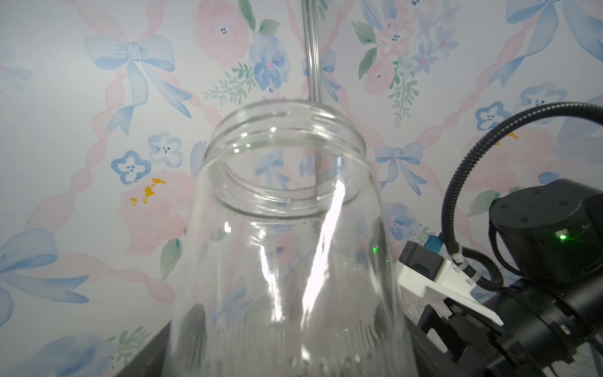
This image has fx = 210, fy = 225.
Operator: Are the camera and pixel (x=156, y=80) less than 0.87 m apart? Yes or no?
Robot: yes
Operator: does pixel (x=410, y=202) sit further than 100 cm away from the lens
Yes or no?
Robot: no
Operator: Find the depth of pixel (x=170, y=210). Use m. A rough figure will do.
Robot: The camera is 0.48 m from pixel (x=170, y=210).
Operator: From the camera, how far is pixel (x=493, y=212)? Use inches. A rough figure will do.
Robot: I'd estimate 9 in.
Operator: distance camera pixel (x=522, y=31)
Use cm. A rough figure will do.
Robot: 44 cm or so.
